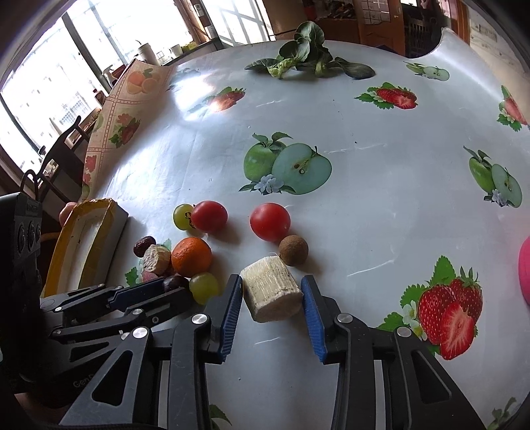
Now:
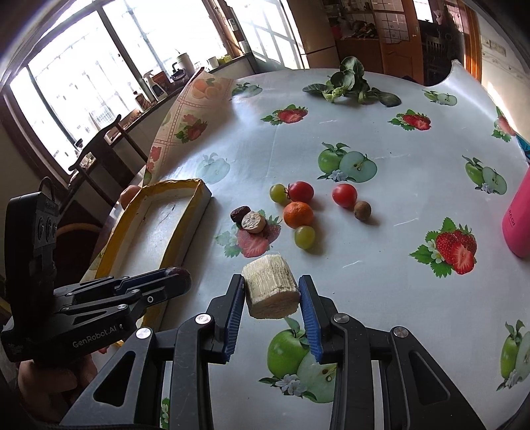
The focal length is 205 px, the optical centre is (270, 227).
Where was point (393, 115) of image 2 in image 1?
[363, 89]
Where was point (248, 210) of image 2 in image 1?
[152, 242]
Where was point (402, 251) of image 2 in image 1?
hidden
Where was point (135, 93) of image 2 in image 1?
[94, 91]
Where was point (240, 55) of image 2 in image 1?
[206, 40]
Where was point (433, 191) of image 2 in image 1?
[423, 205]
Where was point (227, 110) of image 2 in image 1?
[161, 103]
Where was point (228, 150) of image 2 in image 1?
[151, 154]
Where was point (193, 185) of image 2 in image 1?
[110, 204]
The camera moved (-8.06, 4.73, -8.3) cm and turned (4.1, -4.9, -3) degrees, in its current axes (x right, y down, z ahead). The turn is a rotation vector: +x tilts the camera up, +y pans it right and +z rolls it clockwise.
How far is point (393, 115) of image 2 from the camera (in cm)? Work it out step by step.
Same point in image 1: (363, 89)
Lens distortion: too large to triangulate
Depth ~ 30.0 cm
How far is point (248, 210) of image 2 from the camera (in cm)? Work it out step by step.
Same point in image 1: (152, 242)
Lens distortion: too large to triangulate
Depth ~ 28.2 cm
